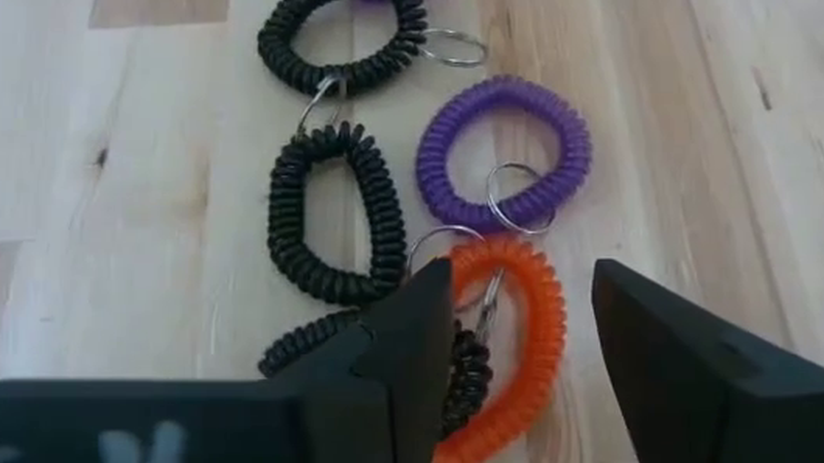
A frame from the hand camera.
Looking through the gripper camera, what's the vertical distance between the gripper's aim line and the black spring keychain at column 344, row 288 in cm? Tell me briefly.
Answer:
Target offset 1.8 cm down.
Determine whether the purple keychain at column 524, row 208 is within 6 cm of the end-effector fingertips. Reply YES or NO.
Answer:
YES
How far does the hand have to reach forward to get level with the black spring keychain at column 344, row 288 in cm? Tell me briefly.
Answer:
That'd be 2.5 cm.
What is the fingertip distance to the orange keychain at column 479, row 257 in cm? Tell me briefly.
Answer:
Distance is 3.3 cm.
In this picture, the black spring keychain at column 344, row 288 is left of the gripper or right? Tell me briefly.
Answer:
Left, no doubt.
